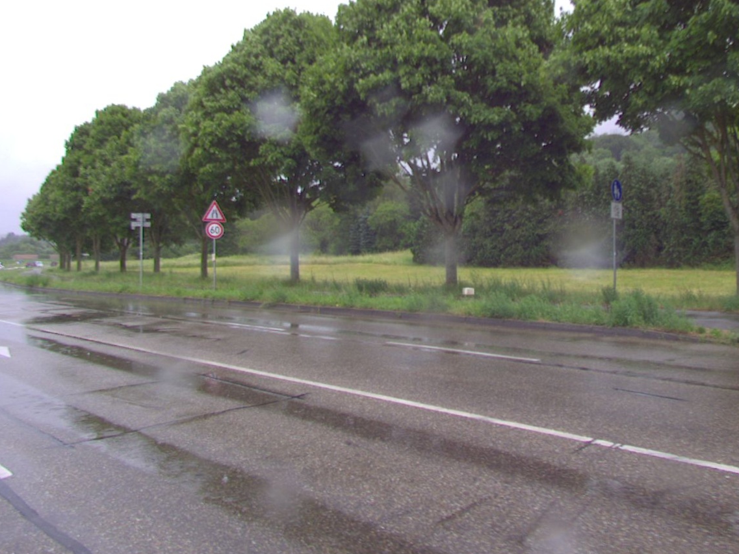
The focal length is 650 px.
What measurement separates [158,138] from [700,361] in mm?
31611

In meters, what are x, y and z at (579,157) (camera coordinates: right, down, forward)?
(7.27, -4.02, 21.67)

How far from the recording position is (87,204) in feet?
141

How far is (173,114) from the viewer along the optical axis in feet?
111

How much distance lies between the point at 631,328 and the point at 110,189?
36870 mm

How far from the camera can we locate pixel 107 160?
143ft

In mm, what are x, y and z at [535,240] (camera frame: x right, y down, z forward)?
(14252, -3021, 54255)

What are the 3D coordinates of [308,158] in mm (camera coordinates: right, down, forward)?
(-2332, -4505, 25458)

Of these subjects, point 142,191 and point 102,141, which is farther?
point 102,141

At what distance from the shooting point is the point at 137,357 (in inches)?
397

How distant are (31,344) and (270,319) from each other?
27.2 ft

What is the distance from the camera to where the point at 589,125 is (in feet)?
66.1

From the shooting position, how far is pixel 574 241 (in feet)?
169

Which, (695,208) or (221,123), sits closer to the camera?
(221,123)

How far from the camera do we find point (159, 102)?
113ft

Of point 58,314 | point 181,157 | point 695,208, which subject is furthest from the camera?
point 695,208

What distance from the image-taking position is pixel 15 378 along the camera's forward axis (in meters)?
8.48

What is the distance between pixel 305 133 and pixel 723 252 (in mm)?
32712

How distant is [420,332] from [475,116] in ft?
24.6

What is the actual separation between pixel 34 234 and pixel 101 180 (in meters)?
38.6

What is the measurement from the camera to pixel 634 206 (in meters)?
48.0

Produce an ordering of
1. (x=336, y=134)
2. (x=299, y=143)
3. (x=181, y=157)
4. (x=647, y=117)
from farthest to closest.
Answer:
(x=181, y=157) → (x=299, y=143) → (x=336, y=134) → (x=647, y=117)

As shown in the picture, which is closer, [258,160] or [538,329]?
[538,329]
